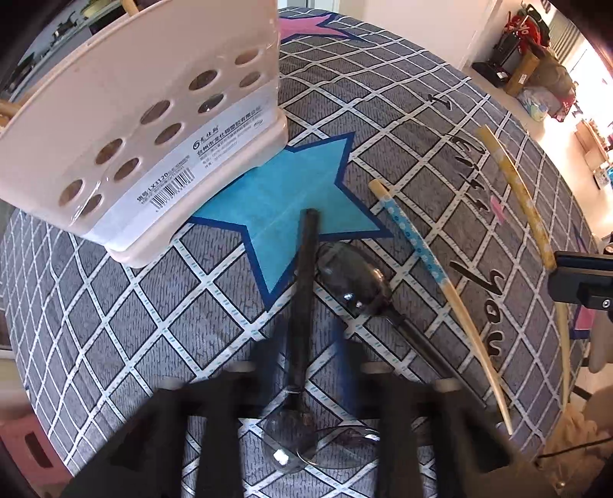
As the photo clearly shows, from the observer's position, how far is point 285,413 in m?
0.113

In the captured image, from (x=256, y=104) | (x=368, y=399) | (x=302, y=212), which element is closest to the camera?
(x=368, y=399)

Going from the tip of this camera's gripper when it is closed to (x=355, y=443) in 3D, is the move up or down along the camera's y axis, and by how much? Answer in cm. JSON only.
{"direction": "down", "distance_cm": 7.3}

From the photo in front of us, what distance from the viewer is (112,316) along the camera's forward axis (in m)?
0.121

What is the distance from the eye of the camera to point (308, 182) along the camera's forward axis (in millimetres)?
148

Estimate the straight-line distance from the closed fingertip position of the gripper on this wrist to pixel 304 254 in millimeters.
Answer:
40

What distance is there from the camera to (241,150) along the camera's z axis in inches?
5.08

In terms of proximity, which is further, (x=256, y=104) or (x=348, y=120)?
(x=348, y=120)

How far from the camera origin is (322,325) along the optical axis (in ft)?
0.415

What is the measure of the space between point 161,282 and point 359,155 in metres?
0.160

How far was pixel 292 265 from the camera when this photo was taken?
135 mm

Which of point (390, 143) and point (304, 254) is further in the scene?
point (390, 143)

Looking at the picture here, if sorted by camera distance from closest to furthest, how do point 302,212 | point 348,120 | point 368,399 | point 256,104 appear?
point 368,399 < point 256,104 < point 302,212 < point 348,120

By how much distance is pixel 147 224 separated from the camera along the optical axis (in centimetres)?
11.2

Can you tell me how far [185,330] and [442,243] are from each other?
0.173 meters

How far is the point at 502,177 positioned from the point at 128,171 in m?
0.283

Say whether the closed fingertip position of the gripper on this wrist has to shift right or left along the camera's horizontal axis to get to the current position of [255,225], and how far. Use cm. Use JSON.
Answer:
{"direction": "left", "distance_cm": 3.2}

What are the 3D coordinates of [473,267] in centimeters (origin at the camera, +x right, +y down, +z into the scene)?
(11.5, 0.4, 13.8)

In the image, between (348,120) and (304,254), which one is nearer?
(304,254)

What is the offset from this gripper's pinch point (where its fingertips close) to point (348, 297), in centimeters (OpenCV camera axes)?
(2.2, -1.5, 0.0)

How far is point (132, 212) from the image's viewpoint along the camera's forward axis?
0.096 metres

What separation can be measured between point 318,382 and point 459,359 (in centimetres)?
9.3

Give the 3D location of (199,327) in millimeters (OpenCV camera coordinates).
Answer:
(-64, 38, 124)

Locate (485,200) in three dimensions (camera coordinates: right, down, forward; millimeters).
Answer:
(147, -51, 152)

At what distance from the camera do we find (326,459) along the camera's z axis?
105mm

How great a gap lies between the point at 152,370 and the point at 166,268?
68 mm

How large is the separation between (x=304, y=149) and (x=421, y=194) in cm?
8.9
